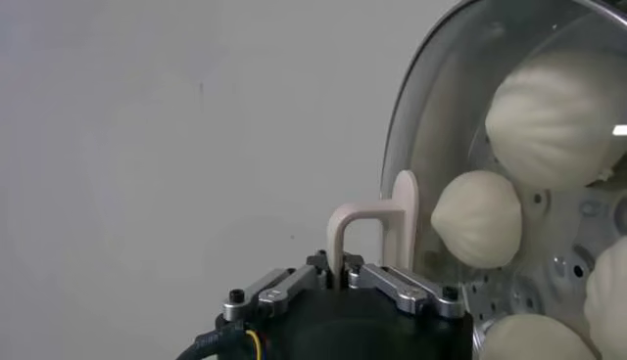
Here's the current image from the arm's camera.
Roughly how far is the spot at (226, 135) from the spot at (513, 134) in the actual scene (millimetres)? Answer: around 386 millimetres
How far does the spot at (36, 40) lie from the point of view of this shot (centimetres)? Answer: around 46.0 centimetres
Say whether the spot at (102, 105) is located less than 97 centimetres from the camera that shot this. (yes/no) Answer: yes
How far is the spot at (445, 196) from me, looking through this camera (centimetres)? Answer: around 26.1 centimetres
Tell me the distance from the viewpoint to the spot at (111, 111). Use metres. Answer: around 0.472 metres
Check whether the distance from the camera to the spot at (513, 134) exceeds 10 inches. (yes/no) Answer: no
